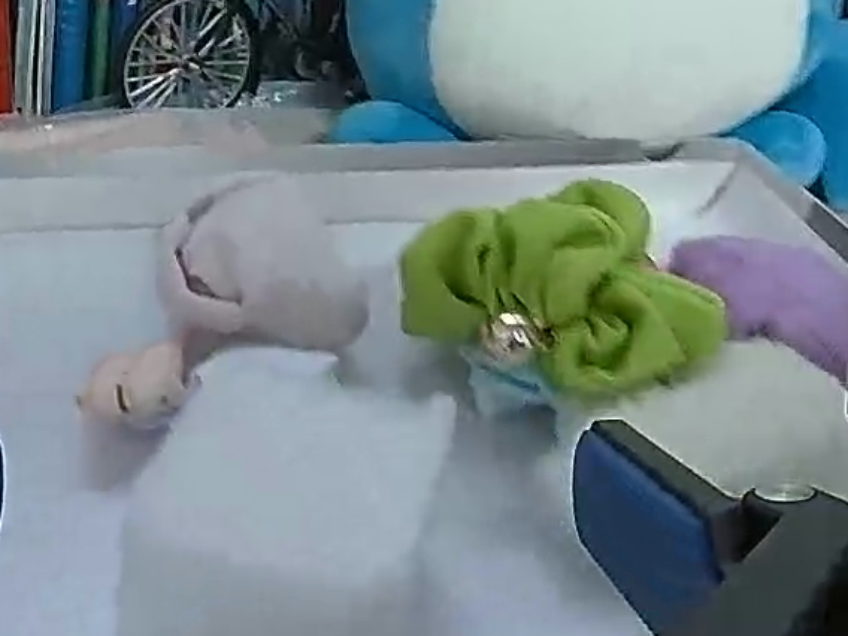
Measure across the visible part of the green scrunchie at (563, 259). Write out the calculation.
Real size ≈ 7.0 cm
Edge pixels: (411, 334), (668, 273)
Size in pixels = √((668 − 411)² + (334 − 273)²) = 264 px
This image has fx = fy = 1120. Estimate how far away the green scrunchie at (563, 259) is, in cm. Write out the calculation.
Distance = focal length × real size / size in pixels = 1120 × 7.0 / 264 = 29.7 cm
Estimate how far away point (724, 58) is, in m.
0.390
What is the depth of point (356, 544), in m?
0.200
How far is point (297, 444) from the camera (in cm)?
22.0
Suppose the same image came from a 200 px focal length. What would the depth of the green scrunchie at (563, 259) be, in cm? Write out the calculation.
Distance = focal length × real size / size in pixels = 200 × 7.0 / 264 = 5.3 cm
